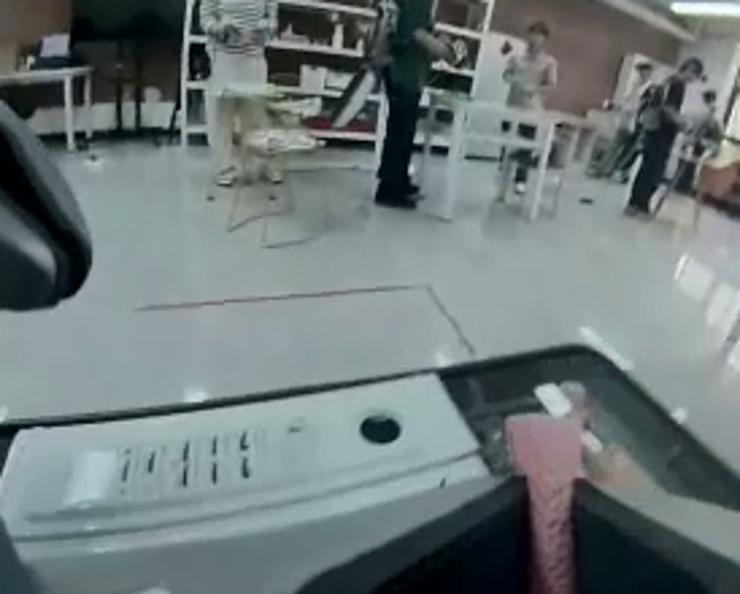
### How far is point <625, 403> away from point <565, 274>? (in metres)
about 1.95 metres

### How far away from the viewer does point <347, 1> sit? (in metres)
about 3.92 metres

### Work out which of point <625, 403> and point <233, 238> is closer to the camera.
point <625, 403>

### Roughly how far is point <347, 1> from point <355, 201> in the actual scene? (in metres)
about 2.59 metres

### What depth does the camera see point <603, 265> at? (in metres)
about 2.20 metres

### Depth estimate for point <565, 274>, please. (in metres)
about 2.09 metres

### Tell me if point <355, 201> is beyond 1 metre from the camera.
yes

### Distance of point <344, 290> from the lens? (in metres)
about 1.91 metres

